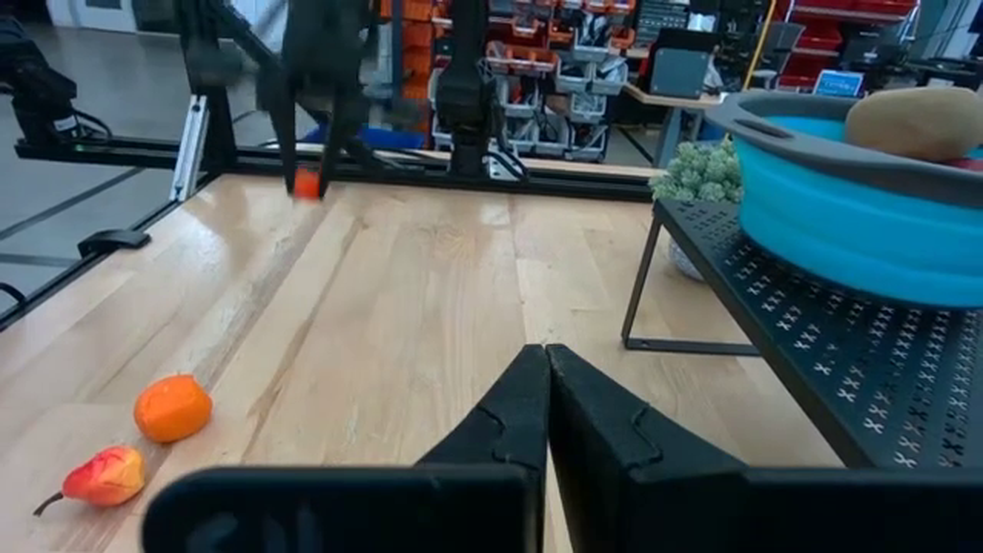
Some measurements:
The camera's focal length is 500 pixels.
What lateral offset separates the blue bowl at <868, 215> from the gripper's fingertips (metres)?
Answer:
right: 0.162
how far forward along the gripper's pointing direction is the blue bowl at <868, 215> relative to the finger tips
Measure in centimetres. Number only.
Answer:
12.7
